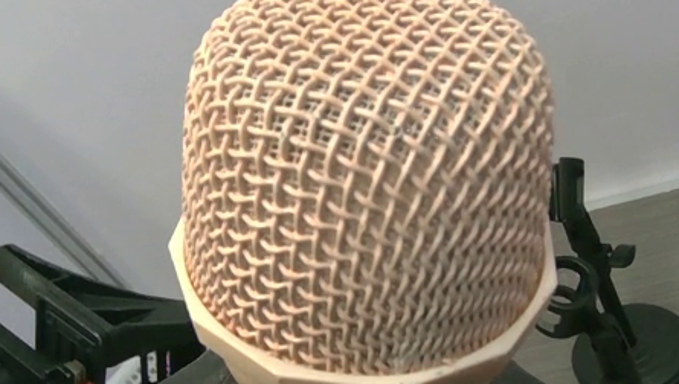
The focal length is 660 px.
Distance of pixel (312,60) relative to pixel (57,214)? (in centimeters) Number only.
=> 110
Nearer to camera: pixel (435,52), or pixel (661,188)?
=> pixel (435,52)
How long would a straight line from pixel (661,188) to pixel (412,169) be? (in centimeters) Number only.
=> 79
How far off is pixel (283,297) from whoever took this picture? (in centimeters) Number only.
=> 7
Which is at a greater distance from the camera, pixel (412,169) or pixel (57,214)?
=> pixel (57,214)
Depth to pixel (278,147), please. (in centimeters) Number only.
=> 7
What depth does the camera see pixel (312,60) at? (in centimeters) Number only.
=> 7
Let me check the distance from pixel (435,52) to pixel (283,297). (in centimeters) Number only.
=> 3
